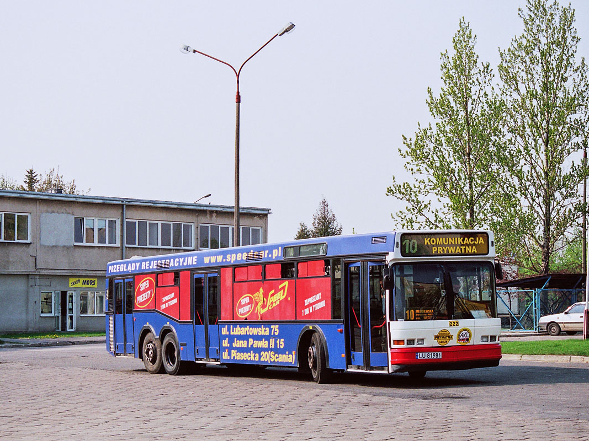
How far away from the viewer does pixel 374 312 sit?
50.8 ft

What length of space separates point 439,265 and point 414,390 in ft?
7.40

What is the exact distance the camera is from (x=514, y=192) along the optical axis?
45568 mm

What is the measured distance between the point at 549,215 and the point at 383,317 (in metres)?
33.0

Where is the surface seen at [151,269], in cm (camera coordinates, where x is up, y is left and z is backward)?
(-126, 367, -2218)

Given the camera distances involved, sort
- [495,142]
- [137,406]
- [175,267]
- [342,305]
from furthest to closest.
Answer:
[495,142], [175,267], [342,305], [137,406]

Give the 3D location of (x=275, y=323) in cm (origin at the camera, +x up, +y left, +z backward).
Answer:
(-214, 40, -1792)

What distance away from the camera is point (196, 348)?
20208mm

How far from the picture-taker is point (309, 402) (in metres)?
13.3

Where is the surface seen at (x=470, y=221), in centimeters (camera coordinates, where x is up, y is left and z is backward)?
(-7, -900, -4423)

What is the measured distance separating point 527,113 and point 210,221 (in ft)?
69.4

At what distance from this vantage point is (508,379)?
16.6m

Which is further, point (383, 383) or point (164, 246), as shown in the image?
point (164, 246)

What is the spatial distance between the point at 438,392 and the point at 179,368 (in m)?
8.09

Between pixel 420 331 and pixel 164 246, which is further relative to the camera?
pixel 164 246

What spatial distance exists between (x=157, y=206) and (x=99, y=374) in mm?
33213

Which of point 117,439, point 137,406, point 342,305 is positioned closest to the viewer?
point 117,439

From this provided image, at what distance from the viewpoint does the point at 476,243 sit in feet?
52.1

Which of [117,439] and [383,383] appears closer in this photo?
[117,439]

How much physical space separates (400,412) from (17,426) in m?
4.99

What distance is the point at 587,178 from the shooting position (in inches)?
1790

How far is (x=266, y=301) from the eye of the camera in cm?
1824

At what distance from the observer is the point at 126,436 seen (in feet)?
32.2
